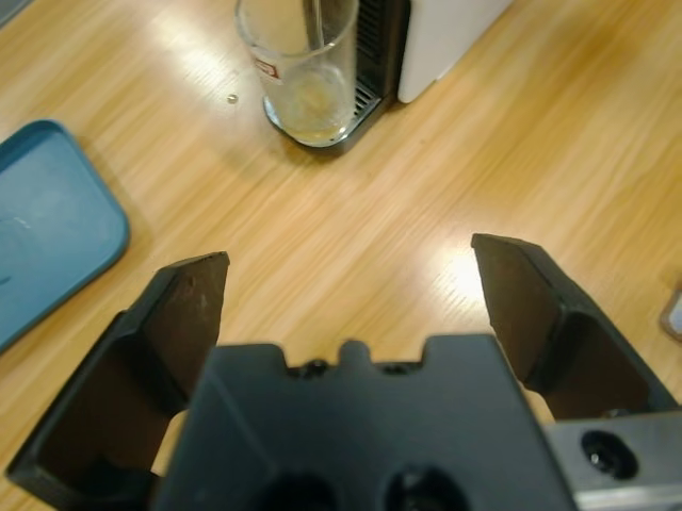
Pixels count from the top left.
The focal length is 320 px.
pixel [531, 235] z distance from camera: 10.3 in
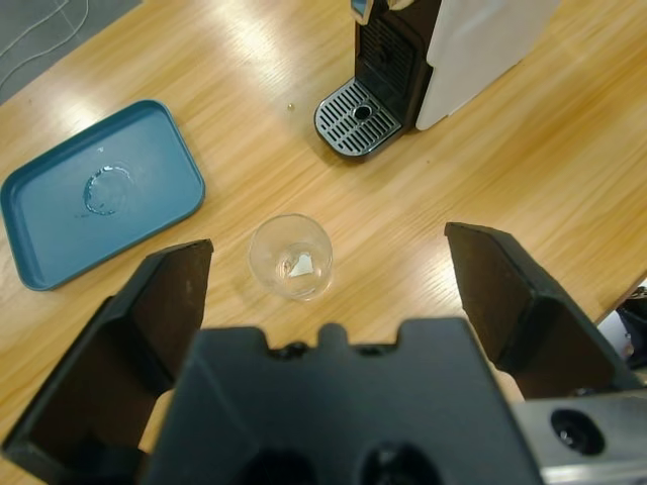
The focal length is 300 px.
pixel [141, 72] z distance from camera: 15.5 in
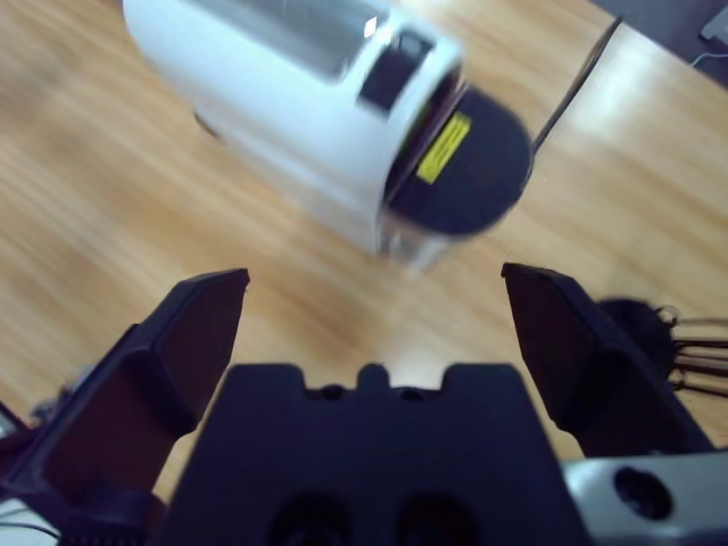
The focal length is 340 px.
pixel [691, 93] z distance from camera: 15.5 in
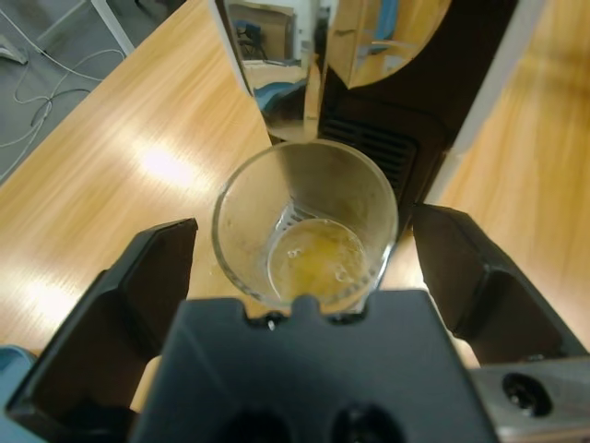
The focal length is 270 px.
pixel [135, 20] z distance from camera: 72.4 in
